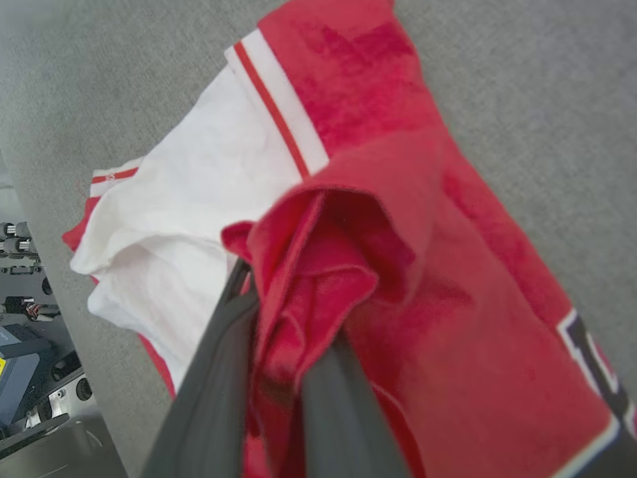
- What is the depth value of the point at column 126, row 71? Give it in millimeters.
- 175 millimeters
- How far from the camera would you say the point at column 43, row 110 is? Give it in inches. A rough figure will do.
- 8 inches
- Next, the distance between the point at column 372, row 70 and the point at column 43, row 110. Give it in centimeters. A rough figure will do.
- 21 centimeters
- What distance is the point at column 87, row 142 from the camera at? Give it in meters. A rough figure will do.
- 0.18 meters
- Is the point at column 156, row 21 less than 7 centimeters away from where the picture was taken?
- Nope
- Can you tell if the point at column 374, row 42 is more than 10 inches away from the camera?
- Nope
